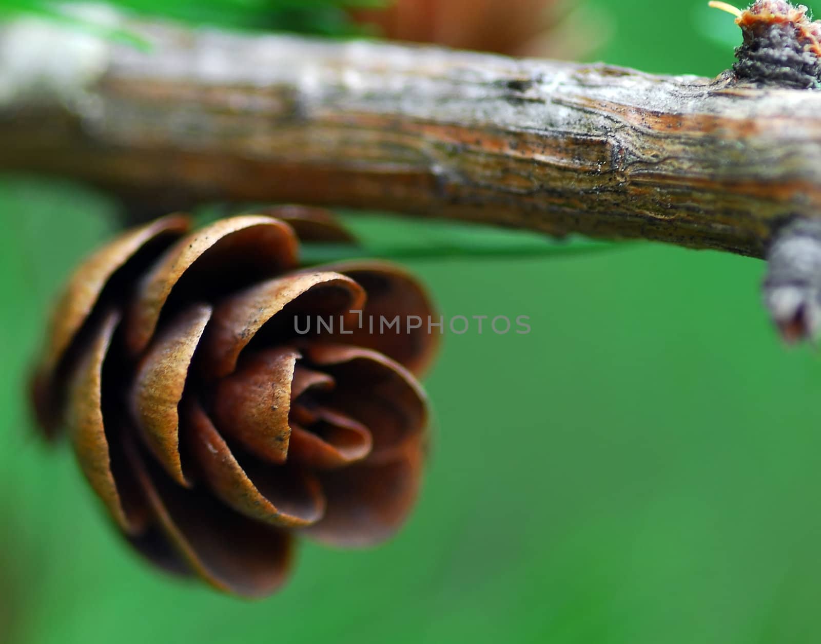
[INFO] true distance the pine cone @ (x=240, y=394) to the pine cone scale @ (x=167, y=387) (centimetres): 0.3
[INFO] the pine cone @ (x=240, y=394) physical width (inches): 0.6
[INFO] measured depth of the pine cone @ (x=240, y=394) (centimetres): 4.5
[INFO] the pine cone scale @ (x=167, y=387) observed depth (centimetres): 4.4
